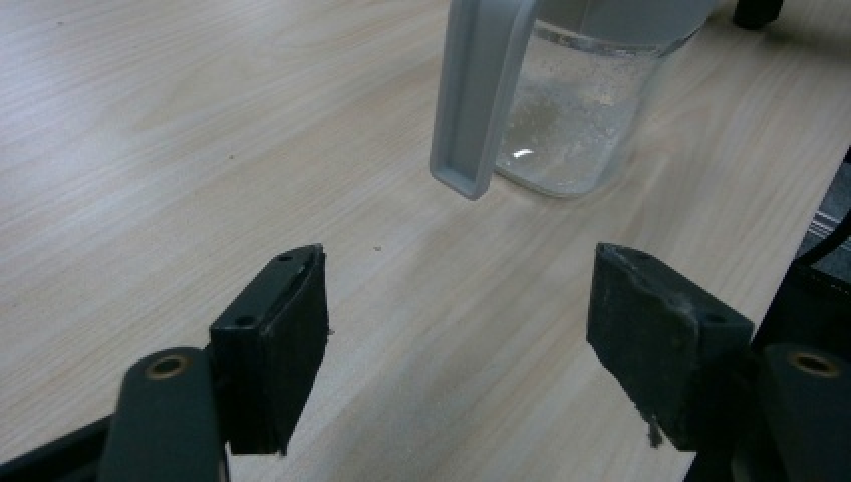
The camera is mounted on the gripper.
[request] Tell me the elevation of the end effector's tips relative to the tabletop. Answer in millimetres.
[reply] 38 mm
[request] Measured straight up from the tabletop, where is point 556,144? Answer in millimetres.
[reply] 28 mm
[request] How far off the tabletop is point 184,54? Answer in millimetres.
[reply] 0 mm
